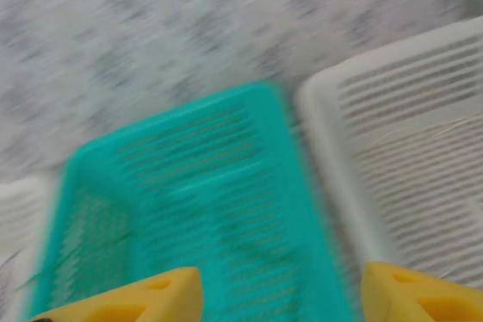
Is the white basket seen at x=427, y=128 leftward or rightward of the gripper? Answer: right
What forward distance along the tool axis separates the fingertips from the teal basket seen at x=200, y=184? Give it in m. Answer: 0.318
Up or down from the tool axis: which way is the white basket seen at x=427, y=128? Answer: down
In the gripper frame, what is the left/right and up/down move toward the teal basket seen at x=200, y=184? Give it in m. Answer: left by 0.102, down by 0.157
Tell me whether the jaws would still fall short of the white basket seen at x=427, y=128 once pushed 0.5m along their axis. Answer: no
